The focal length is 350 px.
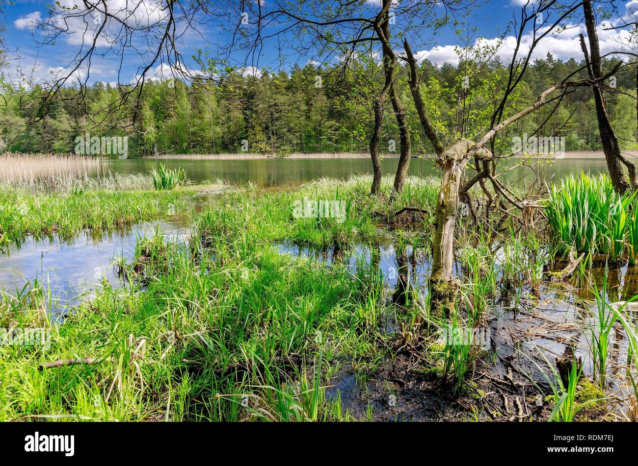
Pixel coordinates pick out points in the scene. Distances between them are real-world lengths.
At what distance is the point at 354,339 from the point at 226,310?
126 cm

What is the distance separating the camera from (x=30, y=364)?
2.33 metres

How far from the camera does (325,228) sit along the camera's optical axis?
23.9 feet

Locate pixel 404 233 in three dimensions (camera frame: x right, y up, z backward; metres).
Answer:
(1.58, -0.01, -6.52)

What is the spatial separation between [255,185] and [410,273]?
1212cm

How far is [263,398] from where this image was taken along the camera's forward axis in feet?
7.06

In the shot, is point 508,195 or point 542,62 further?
point 542,62

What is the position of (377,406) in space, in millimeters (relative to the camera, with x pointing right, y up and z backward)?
(389, -1166, -2355)

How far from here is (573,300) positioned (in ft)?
12.8

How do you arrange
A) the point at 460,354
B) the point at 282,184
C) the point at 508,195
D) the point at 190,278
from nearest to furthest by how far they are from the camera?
the point at 460,354, the point at 190,278, the point at 508,195, the point at 282,184

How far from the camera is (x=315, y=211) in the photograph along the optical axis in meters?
7.96

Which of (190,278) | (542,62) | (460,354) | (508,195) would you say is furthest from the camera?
(542,62)

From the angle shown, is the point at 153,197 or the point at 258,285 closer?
the point at 258,285

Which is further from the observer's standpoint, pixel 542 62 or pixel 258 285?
pixel 542 62

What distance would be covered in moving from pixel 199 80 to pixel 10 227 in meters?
6.76

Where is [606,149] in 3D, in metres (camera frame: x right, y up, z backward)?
(4.83, 1.40, -5.90)

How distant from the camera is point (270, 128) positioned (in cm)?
4884

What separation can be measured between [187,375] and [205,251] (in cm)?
298

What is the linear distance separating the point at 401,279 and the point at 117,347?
3276 millimetres

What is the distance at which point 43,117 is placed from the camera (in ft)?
10.1

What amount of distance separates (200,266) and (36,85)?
7.36ft

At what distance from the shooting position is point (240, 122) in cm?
4962

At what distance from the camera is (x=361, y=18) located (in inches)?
213
